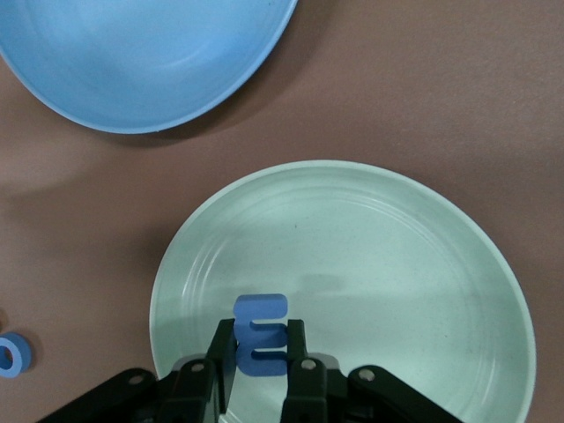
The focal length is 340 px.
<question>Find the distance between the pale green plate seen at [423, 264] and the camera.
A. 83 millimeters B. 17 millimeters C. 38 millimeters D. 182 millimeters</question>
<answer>D</answer>
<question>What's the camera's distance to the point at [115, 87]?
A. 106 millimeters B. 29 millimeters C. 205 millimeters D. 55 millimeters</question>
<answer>C</answer>
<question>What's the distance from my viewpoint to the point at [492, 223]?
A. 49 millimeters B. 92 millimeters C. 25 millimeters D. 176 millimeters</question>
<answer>D</answer>
